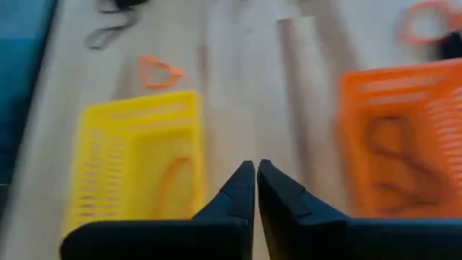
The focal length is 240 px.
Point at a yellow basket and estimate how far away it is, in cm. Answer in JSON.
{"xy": [138, 180], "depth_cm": 24.2}
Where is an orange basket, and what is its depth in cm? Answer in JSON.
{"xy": [400, 126], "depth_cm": 23.2}
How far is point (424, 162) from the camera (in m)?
0.22
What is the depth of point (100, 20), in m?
0.33
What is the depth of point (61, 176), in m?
0.26
